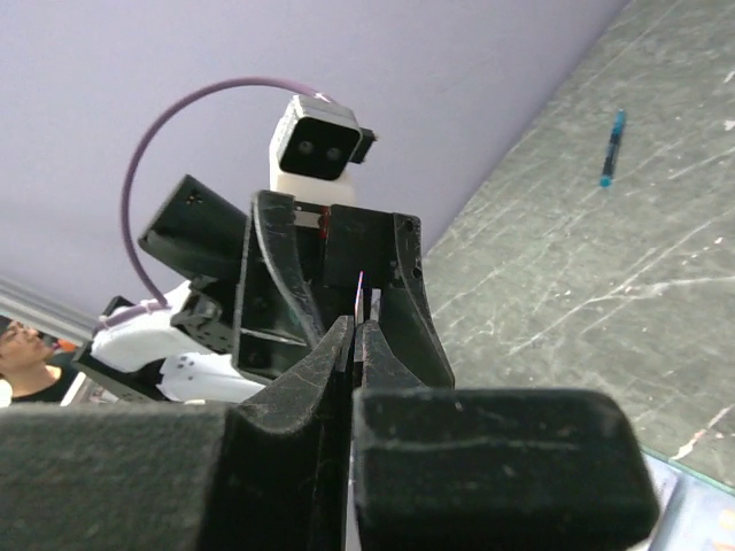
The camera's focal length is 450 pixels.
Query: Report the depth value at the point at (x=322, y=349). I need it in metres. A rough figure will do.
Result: Around 0.11 meters
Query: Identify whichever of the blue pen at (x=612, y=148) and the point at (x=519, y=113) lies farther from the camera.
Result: The point at (x=519, y=113)
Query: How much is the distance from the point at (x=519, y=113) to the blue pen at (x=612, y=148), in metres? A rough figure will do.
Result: Around 0.24 meters
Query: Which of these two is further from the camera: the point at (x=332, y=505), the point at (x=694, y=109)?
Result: The point at (x=694, y=109)
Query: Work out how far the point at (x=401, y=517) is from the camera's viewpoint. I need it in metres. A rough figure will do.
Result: Around 0.03 meters
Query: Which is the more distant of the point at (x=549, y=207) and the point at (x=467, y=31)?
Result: The point at (x=467, y=31)
